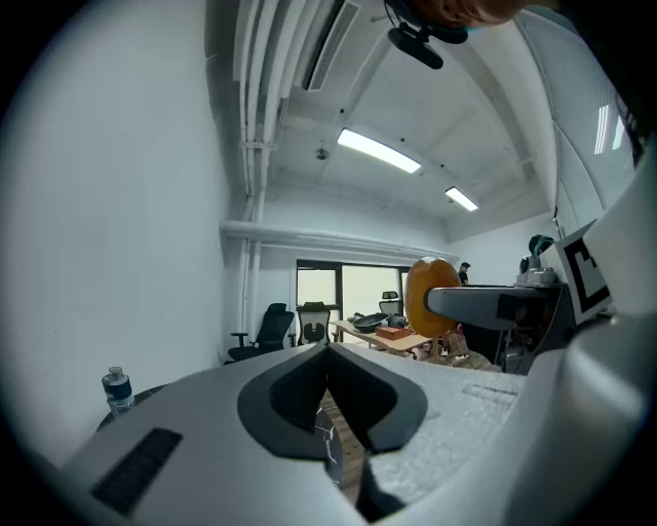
Operator: I want to know how far the point at (x=392, y=197) is from the camera.
Options: 10.8 feet | 45.6 feet | 93.7 feet | 22.2 feet
Robot: 10.8 feet
Operator: Estimate the true distance between the point at (x=256, y=294) and the point at (x=392, y=197).
Options: 6.3 feet | 11.4 feet
Robot: 11.4 feet
Operator: Camera-wise, the point at (x=450, y=197) or the point at (x=214, y=358), which is closer?
Options: the point at (x=450, y=197) | the point at (x=214, y=358)
Robot: the point at (x=214, y=358)
